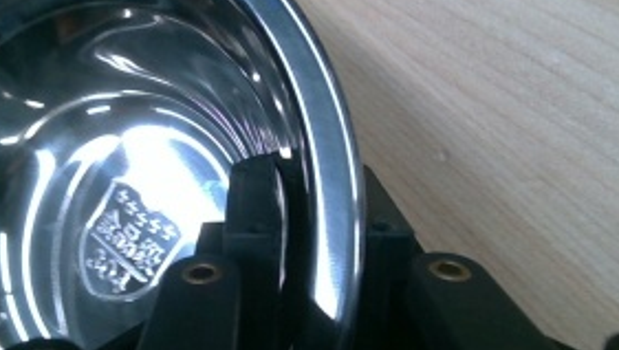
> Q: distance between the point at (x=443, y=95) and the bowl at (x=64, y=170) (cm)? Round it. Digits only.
11
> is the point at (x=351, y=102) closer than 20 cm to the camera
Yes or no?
Yes
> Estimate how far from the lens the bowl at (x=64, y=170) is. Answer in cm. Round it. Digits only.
13
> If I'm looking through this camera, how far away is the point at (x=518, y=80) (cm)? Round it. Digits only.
12
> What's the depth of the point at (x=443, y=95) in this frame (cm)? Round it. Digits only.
12
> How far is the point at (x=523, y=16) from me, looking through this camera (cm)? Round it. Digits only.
12
